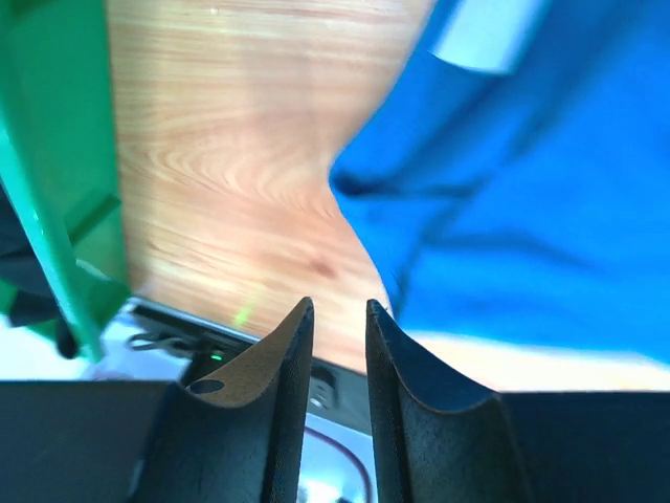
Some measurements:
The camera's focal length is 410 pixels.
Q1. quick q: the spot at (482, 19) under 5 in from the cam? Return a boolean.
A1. true

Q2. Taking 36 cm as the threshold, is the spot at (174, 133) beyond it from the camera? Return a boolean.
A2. false

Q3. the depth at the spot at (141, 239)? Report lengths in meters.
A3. Its depth is about 0.278 m.

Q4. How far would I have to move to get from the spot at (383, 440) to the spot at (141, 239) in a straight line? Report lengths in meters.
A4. Roughly 0.245 m in a straight line.

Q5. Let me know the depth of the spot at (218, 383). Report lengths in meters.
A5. It's 0.076 m away.

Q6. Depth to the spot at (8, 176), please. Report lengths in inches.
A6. Estimated at 5.4 in.

